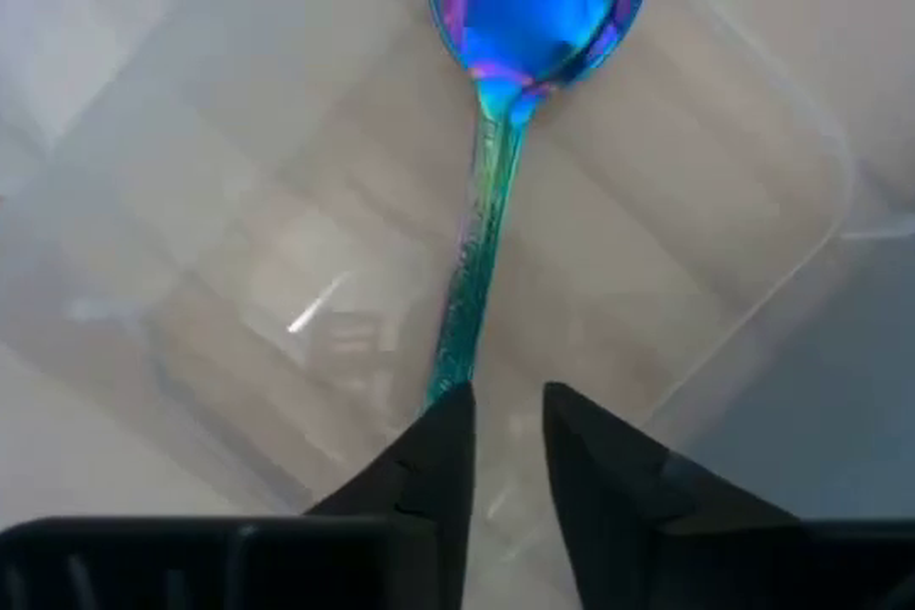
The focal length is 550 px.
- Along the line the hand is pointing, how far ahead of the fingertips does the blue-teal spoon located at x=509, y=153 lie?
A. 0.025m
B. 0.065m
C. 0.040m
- C. 0.040m
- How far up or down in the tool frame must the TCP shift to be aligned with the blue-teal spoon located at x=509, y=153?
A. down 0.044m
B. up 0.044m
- B. up 0.044m
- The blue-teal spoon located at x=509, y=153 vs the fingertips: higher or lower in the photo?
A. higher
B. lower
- A. higher
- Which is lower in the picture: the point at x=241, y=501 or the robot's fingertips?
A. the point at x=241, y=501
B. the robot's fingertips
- A. the point at x=241, y=501
